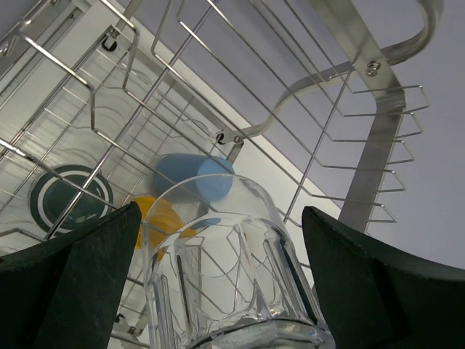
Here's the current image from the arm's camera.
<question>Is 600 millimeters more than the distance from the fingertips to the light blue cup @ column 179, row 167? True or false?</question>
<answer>True</answer>
